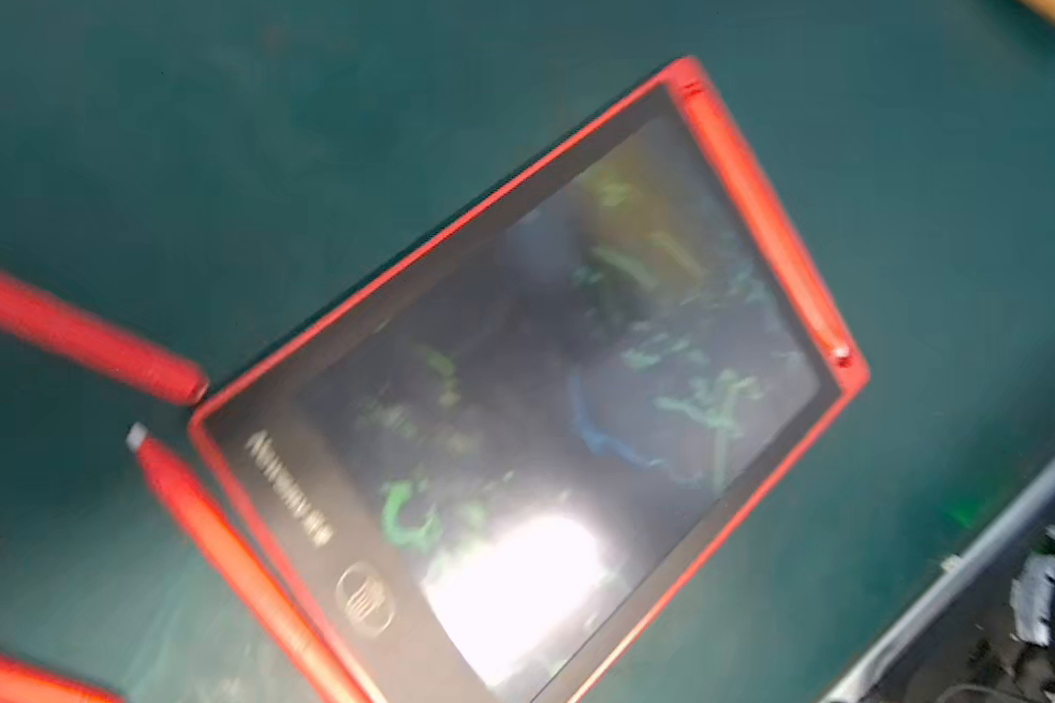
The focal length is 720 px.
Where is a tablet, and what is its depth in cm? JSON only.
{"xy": [494, 455], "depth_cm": 23.7}
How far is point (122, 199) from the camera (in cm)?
20.6
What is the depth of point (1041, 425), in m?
0.331
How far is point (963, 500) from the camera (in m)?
0.309
